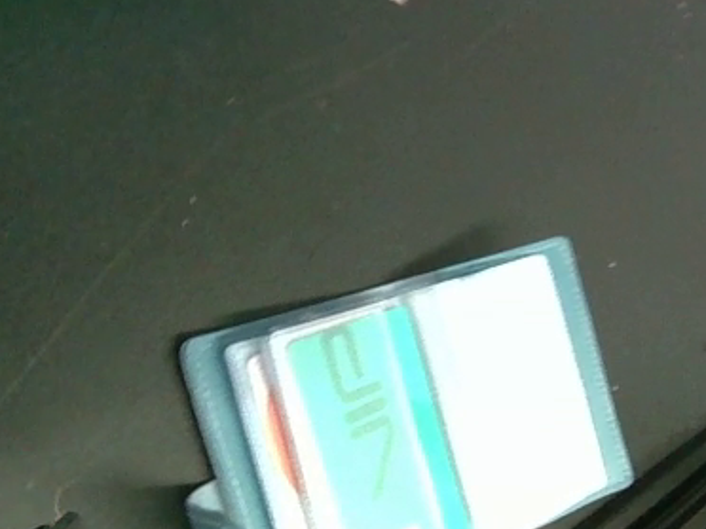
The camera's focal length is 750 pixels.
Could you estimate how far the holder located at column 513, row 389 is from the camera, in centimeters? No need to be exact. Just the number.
27
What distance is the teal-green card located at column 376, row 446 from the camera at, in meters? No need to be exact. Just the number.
0.24
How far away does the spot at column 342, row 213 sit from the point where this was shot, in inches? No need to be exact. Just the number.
10
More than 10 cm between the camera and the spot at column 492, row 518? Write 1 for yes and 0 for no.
1
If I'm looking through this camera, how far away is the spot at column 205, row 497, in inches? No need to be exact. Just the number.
8
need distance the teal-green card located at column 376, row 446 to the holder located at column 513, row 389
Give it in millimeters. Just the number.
66
